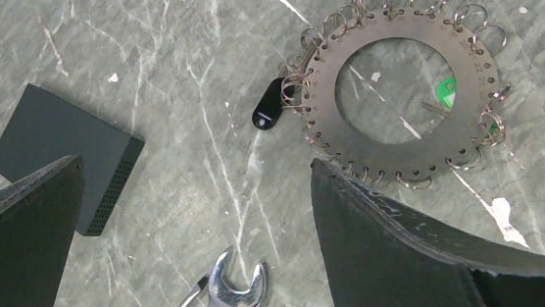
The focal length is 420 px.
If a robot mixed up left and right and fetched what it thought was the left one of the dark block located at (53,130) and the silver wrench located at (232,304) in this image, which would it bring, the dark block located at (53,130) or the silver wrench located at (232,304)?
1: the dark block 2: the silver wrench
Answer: 2: the silver wrench
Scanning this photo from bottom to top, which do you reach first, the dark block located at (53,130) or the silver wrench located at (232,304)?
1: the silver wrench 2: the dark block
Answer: 1: the silver wrench
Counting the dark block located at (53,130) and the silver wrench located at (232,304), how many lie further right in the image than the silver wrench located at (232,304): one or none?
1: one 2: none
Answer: 2: none
